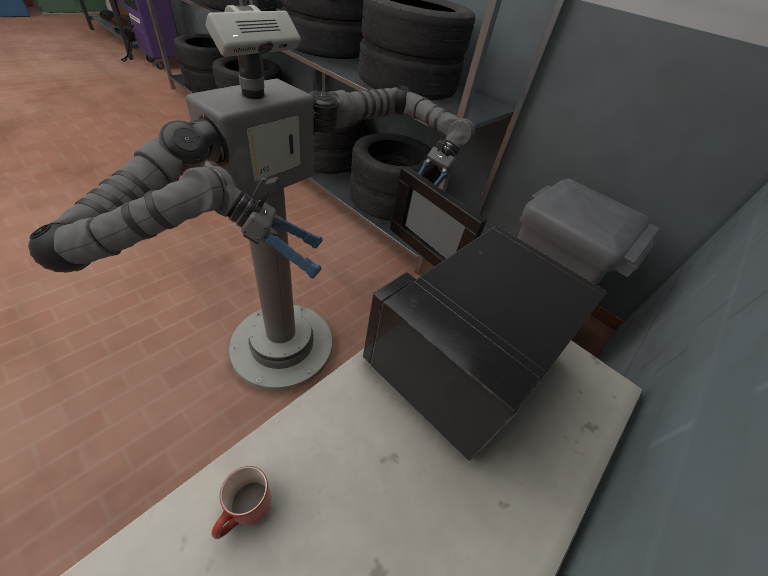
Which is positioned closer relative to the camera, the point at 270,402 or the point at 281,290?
the point at 281,290

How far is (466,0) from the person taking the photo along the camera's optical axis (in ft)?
6.89

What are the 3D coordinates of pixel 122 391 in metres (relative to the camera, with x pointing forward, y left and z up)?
(1.660, 1.242, -0.491)

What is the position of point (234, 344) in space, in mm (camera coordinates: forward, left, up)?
(1860, 795, -301)

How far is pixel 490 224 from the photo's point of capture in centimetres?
269.5

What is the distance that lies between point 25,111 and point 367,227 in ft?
11.50

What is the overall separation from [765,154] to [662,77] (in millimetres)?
558

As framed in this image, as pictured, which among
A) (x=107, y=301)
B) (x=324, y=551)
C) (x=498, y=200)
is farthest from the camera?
(x=498, y=200)

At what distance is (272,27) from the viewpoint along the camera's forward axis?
871mm

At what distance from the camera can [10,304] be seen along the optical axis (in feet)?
6.22

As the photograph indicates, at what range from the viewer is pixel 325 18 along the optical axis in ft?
7.19

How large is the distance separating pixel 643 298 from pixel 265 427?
233.4 centimetres

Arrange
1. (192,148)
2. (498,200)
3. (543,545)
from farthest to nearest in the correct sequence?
(498,200), (192,148), (543,545)

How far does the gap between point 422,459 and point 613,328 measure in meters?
2.17

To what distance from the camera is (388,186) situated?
240.1cm

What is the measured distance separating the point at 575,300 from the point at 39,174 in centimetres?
373.1

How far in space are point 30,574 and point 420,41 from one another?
8.908ft

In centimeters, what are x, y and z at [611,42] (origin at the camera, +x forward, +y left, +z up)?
(172.8, -112.4, 121.3)

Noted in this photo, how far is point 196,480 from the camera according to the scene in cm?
69.9

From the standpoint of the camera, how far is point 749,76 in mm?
1471

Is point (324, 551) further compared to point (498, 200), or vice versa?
point (498, 200)

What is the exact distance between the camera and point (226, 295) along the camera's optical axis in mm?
2134

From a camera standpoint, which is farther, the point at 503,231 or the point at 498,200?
the point at 498,200
